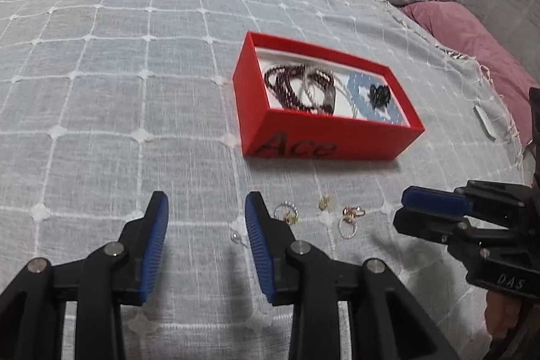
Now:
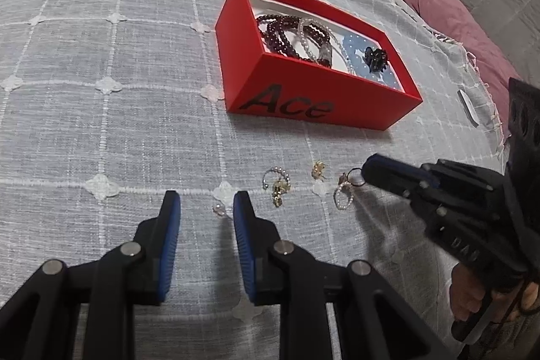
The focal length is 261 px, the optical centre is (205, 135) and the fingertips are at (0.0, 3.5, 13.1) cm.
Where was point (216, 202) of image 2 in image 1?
[233, 232]
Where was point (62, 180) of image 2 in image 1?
[105, 215]
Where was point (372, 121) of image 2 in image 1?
[377, 153]
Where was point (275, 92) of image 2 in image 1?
[283, 138]
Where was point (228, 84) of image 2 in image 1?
[244, 131]
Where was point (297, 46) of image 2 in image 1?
[303, 94]
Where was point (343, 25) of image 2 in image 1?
[348, 65]
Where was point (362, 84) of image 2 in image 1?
[362, 125]
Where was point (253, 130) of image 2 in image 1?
[266, 171]
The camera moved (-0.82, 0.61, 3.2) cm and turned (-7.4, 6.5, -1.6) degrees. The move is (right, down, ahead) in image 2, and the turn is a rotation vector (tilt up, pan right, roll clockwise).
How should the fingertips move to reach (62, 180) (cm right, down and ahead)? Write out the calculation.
In image 1: (105, 215)
Lens distortion: too large to triangulate
Estimated depth: about 12.6 cm
Right of the camera: about -7.8 cm
Down from the camera: about 2.5 cm
Offset = (right, down, depth) - fingertips = (-7.8, 2.5, 12.6) - (0.0, 3.5, 13.1) = (-7.8, -1.0, -0.5) cm
Between the fingers? no
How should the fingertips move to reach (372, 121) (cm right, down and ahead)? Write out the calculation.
In image 1: (377, 153)
Lens distortion: too large to triangulate
Estimated depth: about 20.1 cm
Right of the camera: about 15.2 cm
Down from the camera: about -1.3 cm
Offset = (right, down, depth) - fingertips = (15.2, -1.3, 20.1) - (0.0, 3.5, 13.1) = (15.2, -4.8, 7.0) cm
Between the fingers? no
